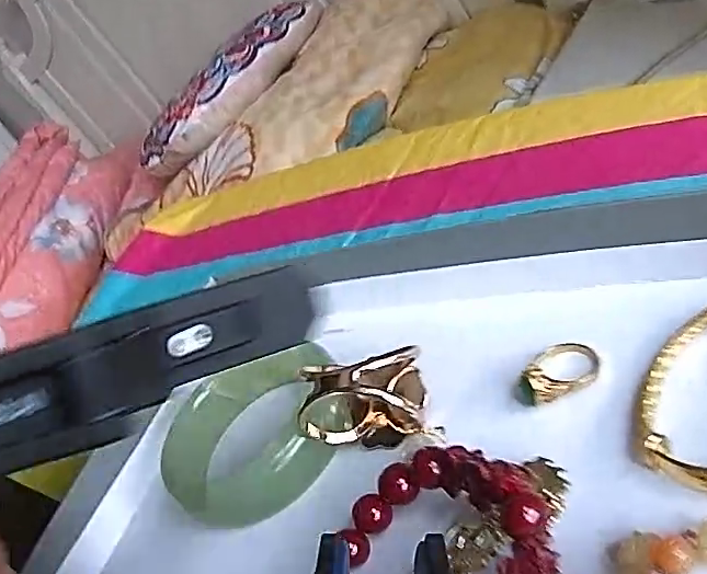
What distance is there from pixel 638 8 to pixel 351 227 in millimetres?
590

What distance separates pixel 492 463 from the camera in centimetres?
15.6

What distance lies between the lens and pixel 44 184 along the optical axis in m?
1.167

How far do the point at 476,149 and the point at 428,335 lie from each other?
0.427 feet

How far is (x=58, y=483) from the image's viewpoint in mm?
335

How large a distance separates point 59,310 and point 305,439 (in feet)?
3.285

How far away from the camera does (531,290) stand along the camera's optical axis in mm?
223

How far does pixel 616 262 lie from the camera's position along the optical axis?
0.199 m

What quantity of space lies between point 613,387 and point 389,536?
0.076 meters

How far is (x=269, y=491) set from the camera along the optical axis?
0.210 meters

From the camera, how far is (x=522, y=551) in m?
0.137

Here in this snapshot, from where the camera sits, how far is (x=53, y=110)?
1.826 metres

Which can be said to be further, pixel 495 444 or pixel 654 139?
pixel 654 139

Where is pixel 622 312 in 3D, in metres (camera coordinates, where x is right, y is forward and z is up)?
(0.081, 0.193, -0.006)

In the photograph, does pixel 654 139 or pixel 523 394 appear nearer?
pixel 523 394

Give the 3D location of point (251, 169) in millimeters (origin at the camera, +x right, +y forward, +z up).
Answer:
(-129, 850, 152)

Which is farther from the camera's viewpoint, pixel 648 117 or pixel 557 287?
pixel 648 117

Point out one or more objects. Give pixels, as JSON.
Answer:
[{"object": "red bead bracelet", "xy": [456, 474]}]
